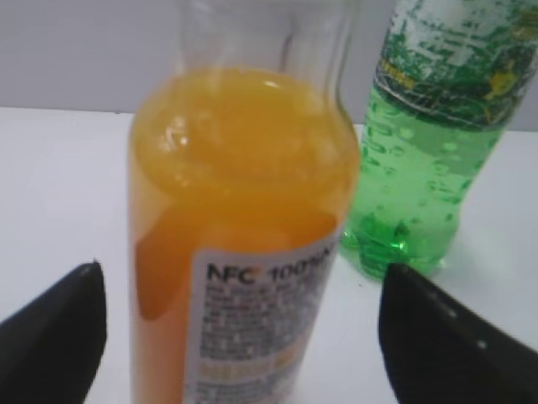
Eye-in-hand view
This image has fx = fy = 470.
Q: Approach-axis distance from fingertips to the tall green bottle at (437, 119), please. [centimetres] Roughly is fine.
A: Approximately 9 centimetres.
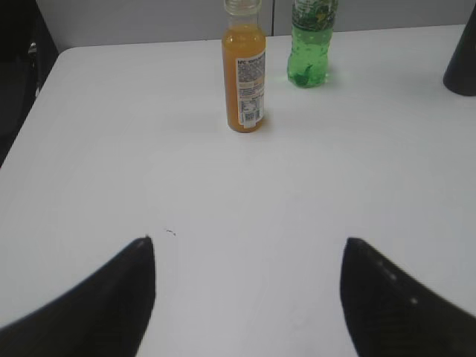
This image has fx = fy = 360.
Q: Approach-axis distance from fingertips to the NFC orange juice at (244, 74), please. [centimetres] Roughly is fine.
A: Approximately 34 centimetres.
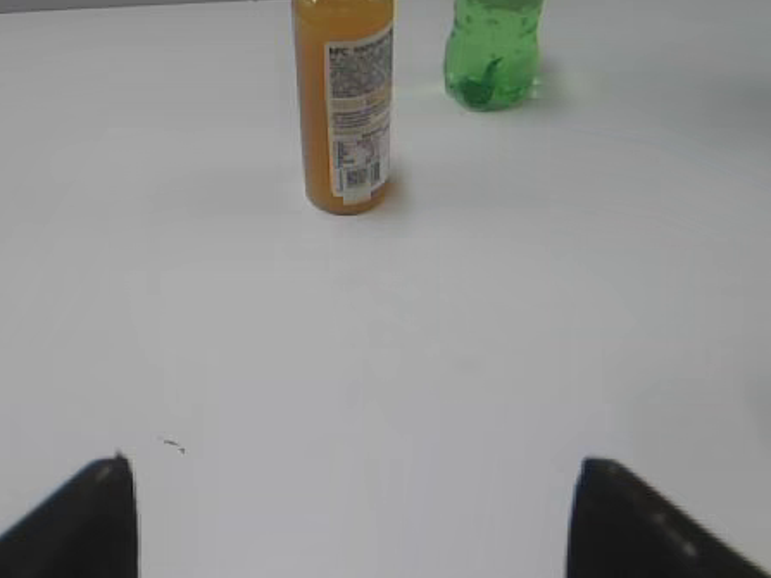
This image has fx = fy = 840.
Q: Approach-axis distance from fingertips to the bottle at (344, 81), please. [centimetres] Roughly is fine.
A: Approximately 34 centimetres.
